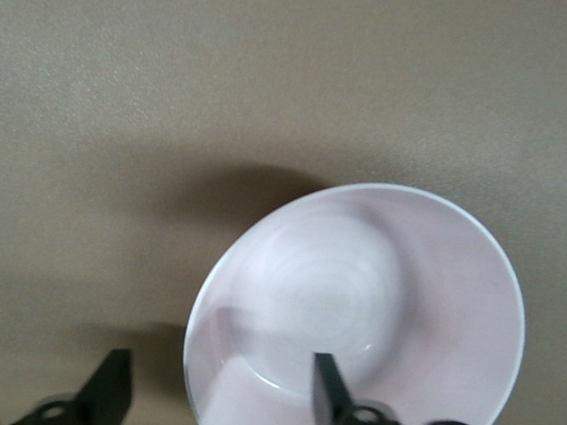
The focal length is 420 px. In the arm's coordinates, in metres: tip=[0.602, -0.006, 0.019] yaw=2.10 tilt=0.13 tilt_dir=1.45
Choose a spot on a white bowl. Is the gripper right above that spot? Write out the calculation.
White bowl: at (381, 276)
Spot straight below the gripper: (221, 385)
Offset right in the image ≈ 0.073 m
Offset up in the image ≈ 0.035 m
Image right, in the arm's axes = (cos(yaw), sin(yaw)) = (cos(2.10), sin(2.10)) = (-0.505, 0.863)
Image up, in the arm's axes = (-sin(yaw), cos(yaw)) = (-0.863, -0.505)
Move = offset right * image right + offset up * image up = 0.073 * (-0.505, 0.863) + 0.035 * (-0.863, -0.505) = (-0.067, 0.045) m
Target = tip + move = (0.602, -0.006) + (-0.067, 0.045) = (0.535, 0.039) m
Distance to move = sqrt((-0.067)^2 + 0.045^2) = 0.081 m
Lined up (within 0.02 m)? 0.081 >= 0.02, so no
